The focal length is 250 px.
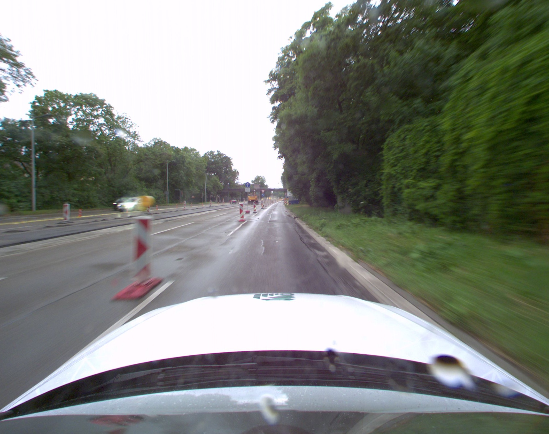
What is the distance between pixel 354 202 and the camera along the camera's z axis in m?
15.9

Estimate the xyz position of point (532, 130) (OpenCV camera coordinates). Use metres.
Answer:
(4.85, -1.61, 4.68)

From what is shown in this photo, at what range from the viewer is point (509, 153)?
5119 millimetres

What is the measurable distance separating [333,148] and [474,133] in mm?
8883

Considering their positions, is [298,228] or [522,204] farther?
[298,228]

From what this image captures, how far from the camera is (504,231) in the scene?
5.59m

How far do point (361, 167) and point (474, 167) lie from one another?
33.4 feet

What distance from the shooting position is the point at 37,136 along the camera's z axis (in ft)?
81.4

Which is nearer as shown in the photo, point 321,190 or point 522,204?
point 522,204

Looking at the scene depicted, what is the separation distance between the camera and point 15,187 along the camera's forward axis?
23.7 metres

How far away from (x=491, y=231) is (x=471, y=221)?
1.25 m

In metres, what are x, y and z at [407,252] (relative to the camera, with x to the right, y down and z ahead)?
(2.75, 0.71, 5.28)

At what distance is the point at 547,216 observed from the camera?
4.64m

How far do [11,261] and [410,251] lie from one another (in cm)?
938

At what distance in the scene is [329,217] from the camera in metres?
13.9

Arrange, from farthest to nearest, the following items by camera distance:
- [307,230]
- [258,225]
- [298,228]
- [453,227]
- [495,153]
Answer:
[258,225]
[298,228]
[307,230]
[453,227]
[495,153]

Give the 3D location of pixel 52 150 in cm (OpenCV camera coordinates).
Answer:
(-2396, -706, 2617)

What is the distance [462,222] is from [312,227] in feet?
18.4

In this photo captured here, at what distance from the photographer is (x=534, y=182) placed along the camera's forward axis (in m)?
4.71

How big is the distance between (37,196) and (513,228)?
35692 mm

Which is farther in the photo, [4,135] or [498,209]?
[4,135]

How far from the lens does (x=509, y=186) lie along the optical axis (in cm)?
520

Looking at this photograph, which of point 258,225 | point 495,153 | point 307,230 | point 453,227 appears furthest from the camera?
point 258,225
